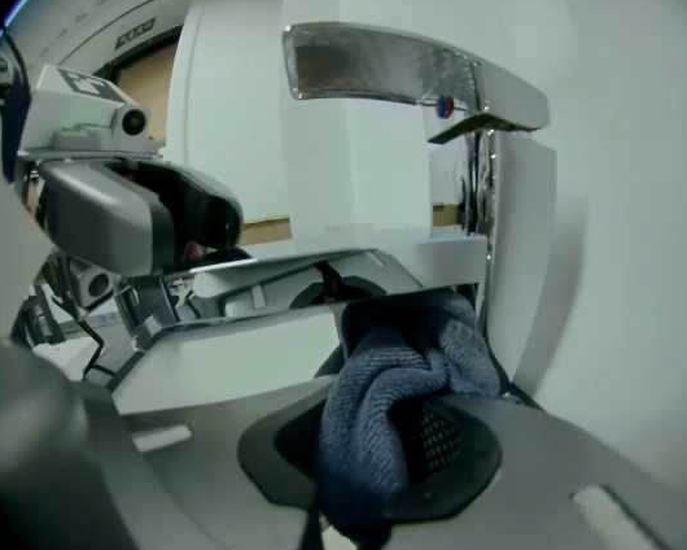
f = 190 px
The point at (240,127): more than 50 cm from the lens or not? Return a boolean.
True

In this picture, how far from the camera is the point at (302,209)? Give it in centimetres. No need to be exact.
Around 54 cm

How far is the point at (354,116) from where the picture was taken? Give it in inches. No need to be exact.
Around 16 in

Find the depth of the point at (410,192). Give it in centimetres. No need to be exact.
Around 27 cm

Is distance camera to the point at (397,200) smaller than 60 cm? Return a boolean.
True

